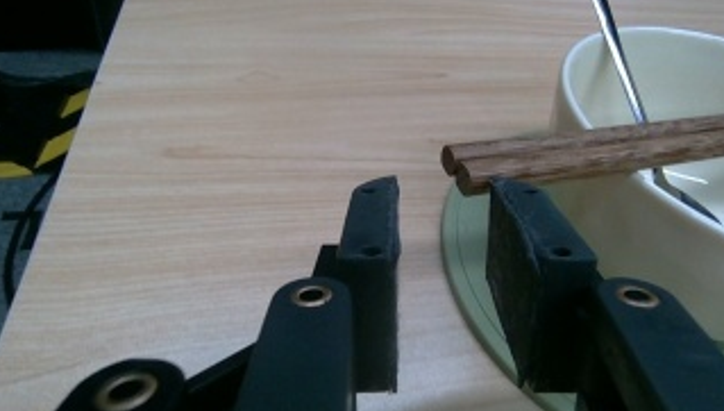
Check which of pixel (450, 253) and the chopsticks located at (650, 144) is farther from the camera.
Pixel (450, 253).

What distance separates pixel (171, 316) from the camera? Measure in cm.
15.9 centimeters.

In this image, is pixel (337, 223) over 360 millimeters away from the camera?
Nope.

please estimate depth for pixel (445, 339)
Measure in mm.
161 millimeters.

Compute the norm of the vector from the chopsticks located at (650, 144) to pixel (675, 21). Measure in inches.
13.0 inches.

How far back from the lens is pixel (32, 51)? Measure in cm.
139.9 centimeters.

